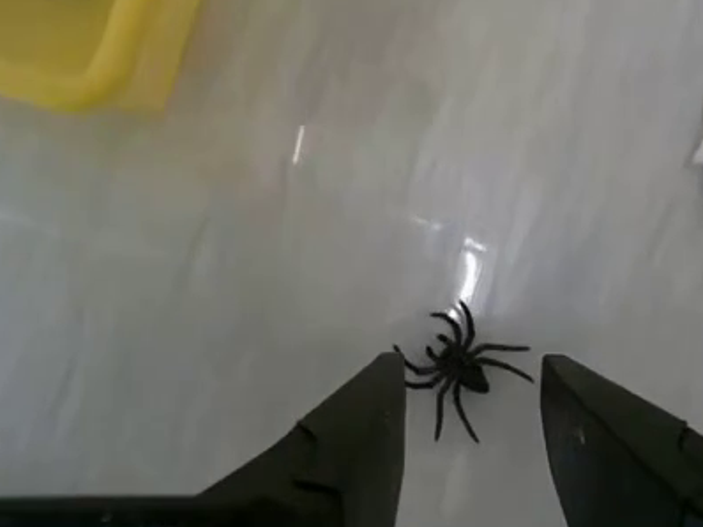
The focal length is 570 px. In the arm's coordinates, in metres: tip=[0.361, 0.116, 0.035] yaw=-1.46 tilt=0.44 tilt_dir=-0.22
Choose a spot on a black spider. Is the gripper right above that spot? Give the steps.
Black spider: at (460, 363)
Going straight down, the gripper lands at: (442, 364)
Gap right in the picture ≈ 0.005 m
Gap up in the picture ≈ 0.000 m
Picture right, in the arm's axes = (cos(yaw), sin(yaw)) = (cos(-1.46), sin(-1.46)) = (0.111, -0.994)
Picture up, in the arm's axes = (-sin(yaw), cos(yaw)) = (0.994, 0.111)
Move = gap right · picture right + gap up · picture up = 0.005 · (0.111, -0.994) + 0.000 · (0.994, 0.111) = (0.001, -0.005) m
New position = tip + move = (0.361, 0.116) + (0.001, -0.005) = (0.362, 0.111) m
Length of the move = √(0.001² + (-0.005)²) = 0.005 m
Lined up (within 0.02 m)? 0.005 < 0.02, so yes
